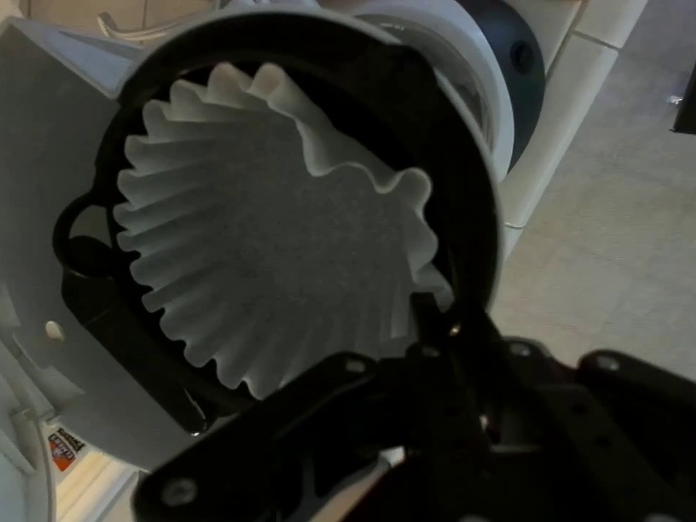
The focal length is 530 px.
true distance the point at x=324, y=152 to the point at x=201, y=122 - 0.05 m
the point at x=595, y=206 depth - 1.39 m
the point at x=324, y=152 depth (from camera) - 0.16 m
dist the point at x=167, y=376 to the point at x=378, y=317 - 0.09 m
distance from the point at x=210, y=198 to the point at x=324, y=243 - 0.05 m
